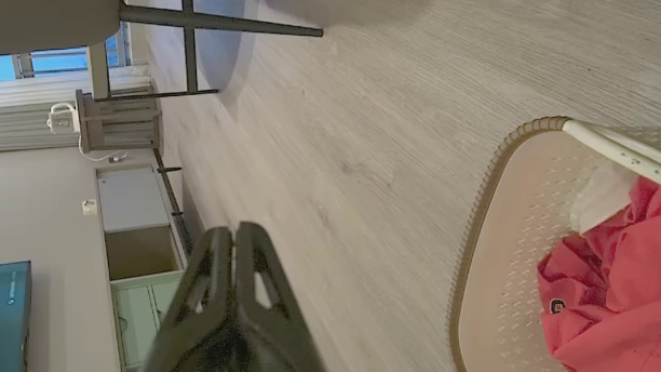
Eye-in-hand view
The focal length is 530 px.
I'd like the distance from the camera to pixel [623, 310]. Reply in plain English. Roughly 0.480 m from the viewpoint.
I want to know how far pixel [320, 32] is from the camera. Reply in plain English. Looks like 1.070 m.
please estimate depth for pixel [81, 93]
Reply in plain English. Somewhere near 3.202 m.
Looking at this photo, what's the depth of pixel [511, 208]? Reply in plain English. It's 0.511 m away.
Who's farther from the camera here, pixel [59, 349] or pixel [313, 270]? Reply in plain English. Probably pixel [59, 349].
How far back from the lens is pixel [372, 363]? Reply in plain English. Pixel [372, 363] sits about 1.084 m away.
Let me check the distance from pixel [372, 363] to pixel [623, 310]. Reply in plain English. That's roughly 0.670 m.
